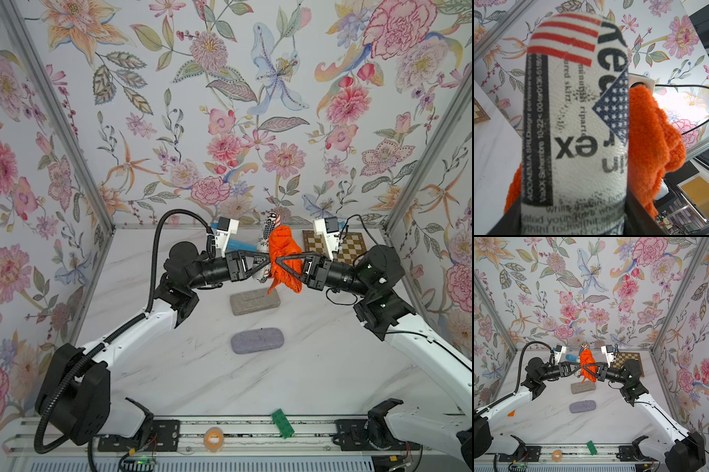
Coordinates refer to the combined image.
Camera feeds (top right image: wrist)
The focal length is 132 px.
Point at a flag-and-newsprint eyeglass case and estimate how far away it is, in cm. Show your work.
Pixel: (573, 122)
Opposite edges: (523, 123), (628, 125)
Span in the image = √((628 - 523)² + (125 - 123)²) = 105 px
True span ≈ 5.2 cm
Distance = focal length · true span / span in the image = 132 · 5.2 / 105 = 6.5 cm
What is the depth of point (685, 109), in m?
0.666
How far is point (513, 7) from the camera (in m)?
0.595
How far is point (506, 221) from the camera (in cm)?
7.0
